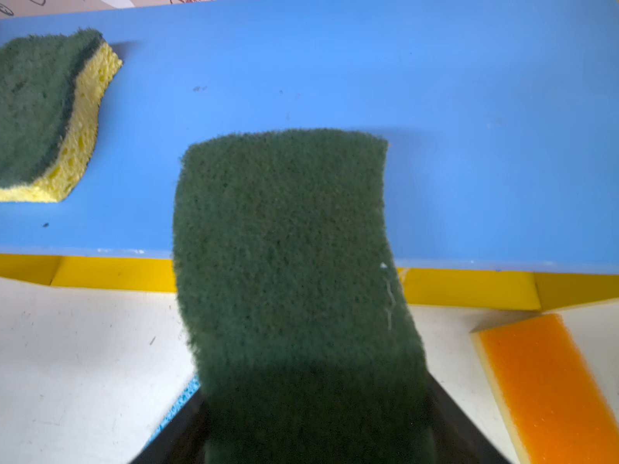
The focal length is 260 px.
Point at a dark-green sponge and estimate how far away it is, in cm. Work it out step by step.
Pixel: (305, 340)
Edge pixels: (182, 316), (401, 290)
Size in the image = sqrt((401 - 182)**2 + (316 - 290)**2) = 221 px
Physical size ~ 6.3 cm
Depth = focal length * physical size / size in the image = 260 * 6.3 / 221 = 7.4 cm
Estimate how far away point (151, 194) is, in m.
0.15
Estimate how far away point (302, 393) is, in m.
0.07
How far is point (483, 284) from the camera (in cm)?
23.6
